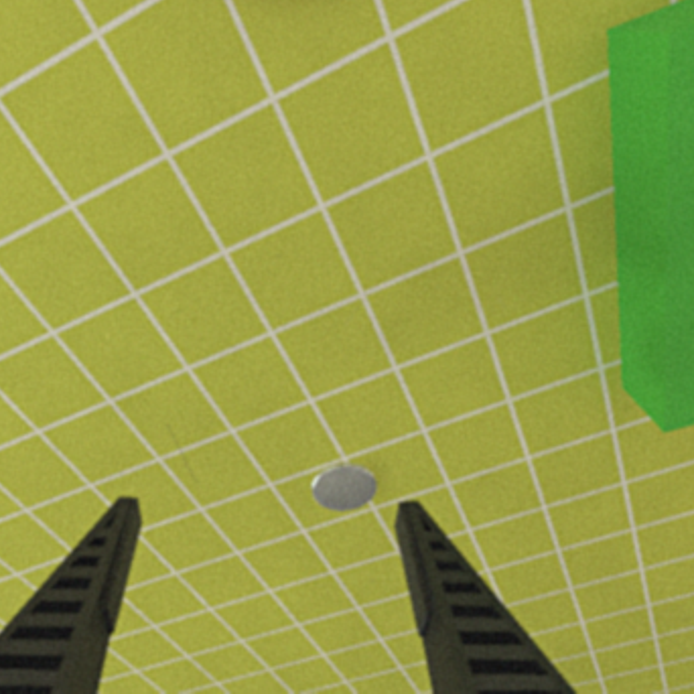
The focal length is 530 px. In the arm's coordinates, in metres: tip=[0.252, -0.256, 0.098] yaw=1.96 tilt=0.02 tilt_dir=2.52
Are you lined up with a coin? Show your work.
Coin: pixel (343, 486)
Going straight down, the gripper lands at: (268, 401)
Gap right in the picture: about 0.029 m
Gap up in the picture: about -0.040 m
Picture right, in the arm's axes = (cos(yaw), sin(yaw)) = (cos(1.96), sin(1.96)) = (-0.379, 0.925)
Picture up, in the arm's axes = (-sin(yaw), cos(yaw)) = (-0.925, -0.379)
Move = gap right * picture right + gap up * picture up = 0.029 * (-0.379, 0.925) + (-0.040) * (-0.925, -0.379) = (0.026, 0.042) m
Target = tip + move = (0.252, -0.256) + (0.026, 0.042) = (0.278, -0.214) m
Length of the move = sqrt(0.026^2 + 0.042^2) = 0.049 m
Lined up (within 0.02 m)? 0.049 >= 0.02, so no
